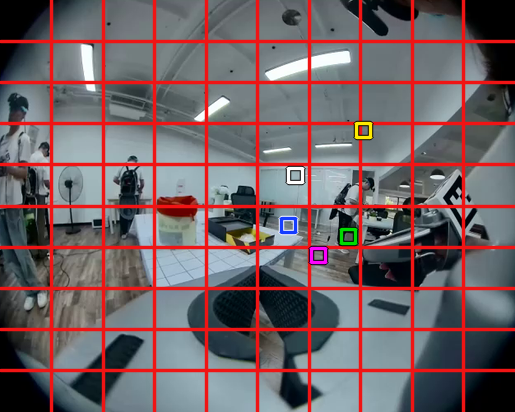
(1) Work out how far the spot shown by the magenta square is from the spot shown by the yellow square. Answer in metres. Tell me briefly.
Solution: Looks like 4.31 m.
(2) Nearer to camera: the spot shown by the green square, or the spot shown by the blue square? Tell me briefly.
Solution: That would be the spot shown by the green square.
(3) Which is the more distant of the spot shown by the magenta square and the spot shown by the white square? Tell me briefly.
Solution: I think the spot shown by the white square.
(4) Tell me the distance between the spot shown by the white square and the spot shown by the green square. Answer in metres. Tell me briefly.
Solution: Close to 3.33 m.
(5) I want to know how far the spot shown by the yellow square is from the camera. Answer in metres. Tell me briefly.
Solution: Roughly 3.00 m from the viewpoint.
